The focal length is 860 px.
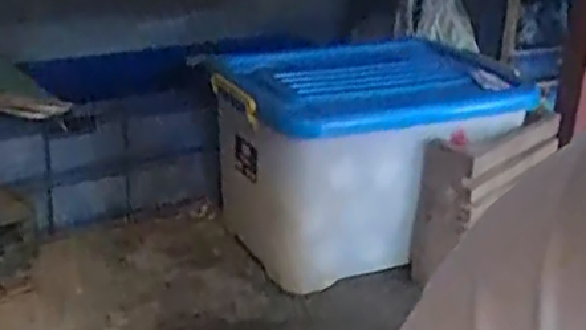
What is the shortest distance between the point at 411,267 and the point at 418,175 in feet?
0.566

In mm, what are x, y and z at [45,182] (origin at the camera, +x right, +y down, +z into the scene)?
(-461, 32, 1592)

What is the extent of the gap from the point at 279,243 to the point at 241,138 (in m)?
0.213

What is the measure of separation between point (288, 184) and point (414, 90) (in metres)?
0.323

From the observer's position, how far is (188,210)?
5.704 feet

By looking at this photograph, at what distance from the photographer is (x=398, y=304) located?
1.508 meters

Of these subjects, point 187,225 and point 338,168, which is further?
point 187,225

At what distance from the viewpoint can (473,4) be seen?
1.807 m

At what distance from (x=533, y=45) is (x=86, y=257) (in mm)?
990

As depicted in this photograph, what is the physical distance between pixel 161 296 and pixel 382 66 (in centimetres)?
60.7

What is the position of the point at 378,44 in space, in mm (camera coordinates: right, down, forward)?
(174, -246, 1762)

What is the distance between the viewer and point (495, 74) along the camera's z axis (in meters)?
1.701

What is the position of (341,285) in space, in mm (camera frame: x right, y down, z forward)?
(87, 218, 1560)

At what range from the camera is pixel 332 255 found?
153.3 cm

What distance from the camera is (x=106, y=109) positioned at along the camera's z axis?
5.255 ft

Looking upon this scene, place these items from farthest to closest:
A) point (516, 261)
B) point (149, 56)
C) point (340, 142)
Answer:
point (149, 56) > point (340, 142) > point (516, 261)

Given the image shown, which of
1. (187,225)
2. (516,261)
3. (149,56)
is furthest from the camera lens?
(149,56)

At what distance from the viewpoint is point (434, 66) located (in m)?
1.694

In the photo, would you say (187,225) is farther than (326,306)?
Yes

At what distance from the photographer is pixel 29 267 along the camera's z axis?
1528mm

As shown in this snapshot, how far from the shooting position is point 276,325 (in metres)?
1.457

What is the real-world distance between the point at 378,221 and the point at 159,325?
0.420m

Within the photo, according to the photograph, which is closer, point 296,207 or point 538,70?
point 296,207
